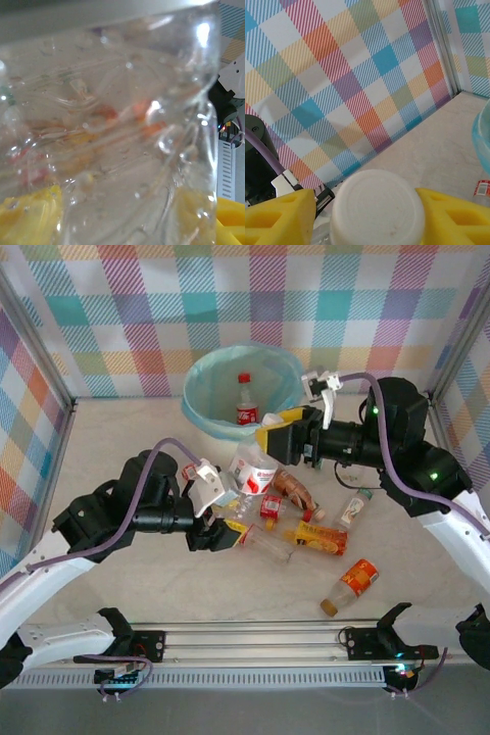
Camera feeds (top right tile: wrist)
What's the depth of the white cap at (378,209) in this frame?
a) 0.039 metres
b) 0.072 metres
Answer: b)
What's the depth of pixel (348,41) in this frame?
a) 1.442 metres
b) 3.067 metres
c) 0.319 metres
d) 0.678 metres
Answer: d)
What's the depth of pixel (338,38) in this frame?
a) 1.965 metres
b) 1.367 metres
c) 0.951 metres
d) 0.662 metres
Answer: d)
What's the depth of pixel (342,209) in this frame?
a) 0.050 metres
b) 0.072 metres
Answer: b)
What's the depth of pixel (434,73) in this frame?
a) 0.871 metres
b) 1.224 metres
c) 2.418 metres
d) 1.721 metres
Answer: a)
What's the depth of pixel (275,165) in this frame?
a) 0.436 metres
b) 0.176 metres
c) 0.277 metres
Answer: b)
